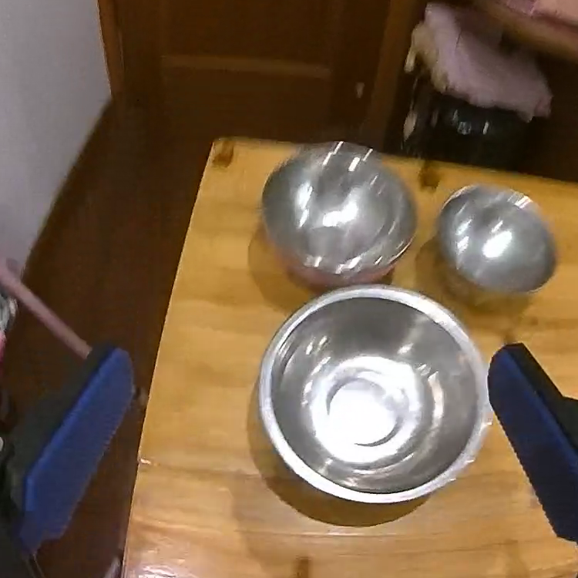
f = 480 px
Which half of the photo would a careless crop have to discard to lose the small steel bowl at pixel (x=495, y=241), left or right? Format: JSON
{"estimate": "right"}
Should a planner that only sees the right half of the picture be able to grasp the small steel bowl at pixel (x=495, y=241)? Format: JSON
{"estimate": "yes"}
